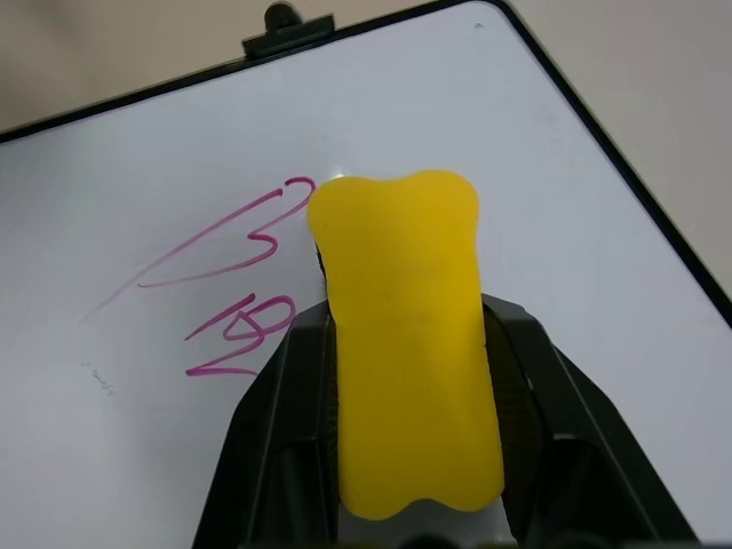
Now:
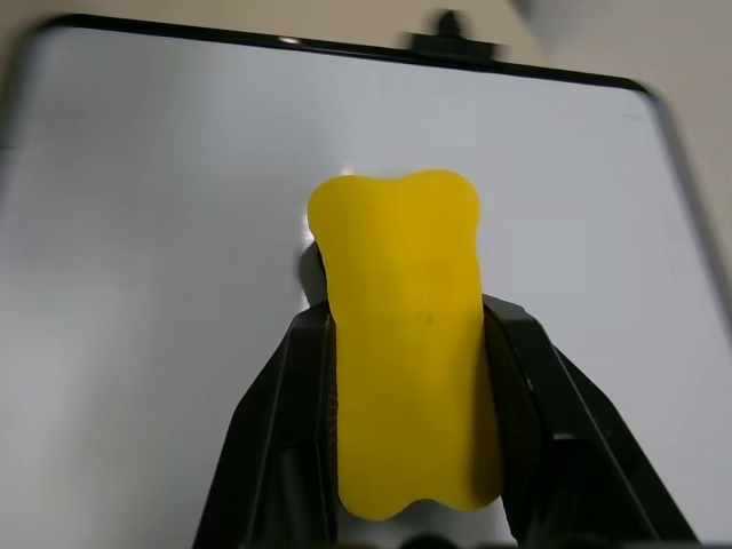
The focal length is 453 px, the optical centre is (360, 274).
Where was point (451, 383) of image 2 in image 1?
moved
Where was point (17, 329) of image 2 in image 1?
out of view
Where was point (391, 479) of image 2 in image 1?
moved
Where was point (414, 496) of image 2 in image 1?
on the gripper
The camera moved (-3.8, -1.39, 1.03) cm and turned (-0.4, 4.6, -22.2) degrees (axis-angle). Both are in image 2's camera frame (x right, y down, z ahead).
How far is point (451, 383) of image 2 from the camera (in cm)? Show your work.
In image 1: it moved, so can't triangulate
Depth ≈ 8.3 cm
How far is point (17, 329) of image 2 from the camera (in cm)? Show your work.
In image 1: out of view, so can't triangulate
Depth ≈ 9.2 cm
